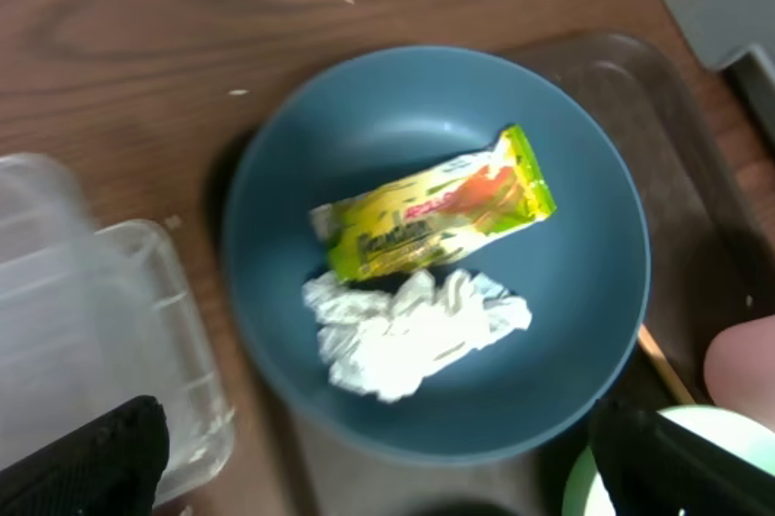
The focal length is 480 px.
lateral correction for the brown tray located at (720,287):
right
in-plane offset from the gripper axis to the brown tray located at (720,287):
0.206m to the right and 0.070m down
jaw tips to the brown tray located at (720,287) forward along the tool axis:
0.175m
